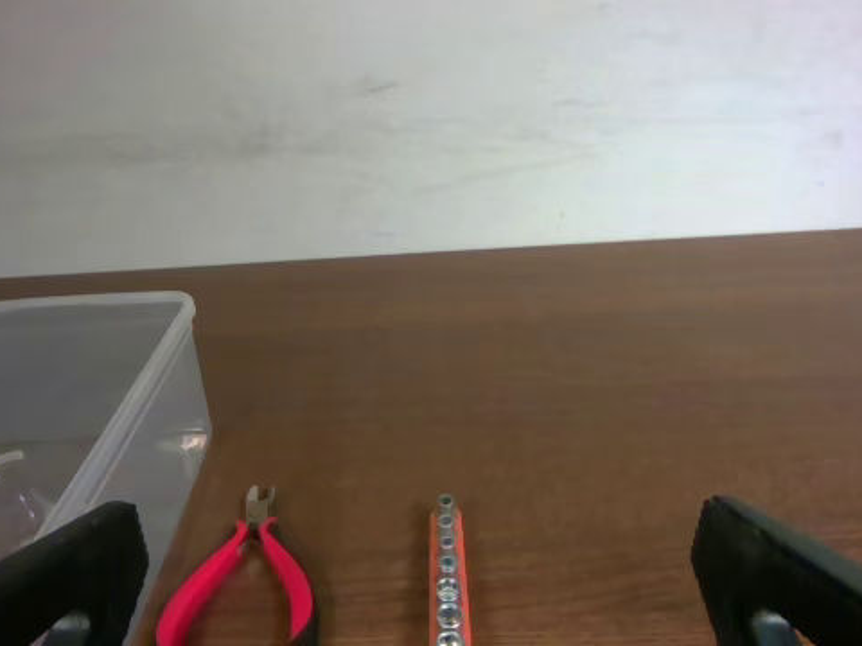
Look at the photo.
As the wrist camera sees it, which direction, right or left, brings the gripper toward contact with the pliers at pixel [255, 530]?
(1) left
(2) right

1

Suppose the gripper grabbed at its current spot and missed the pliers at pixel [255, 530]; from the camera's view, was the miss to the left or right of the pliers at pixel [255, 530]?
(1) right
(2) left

1

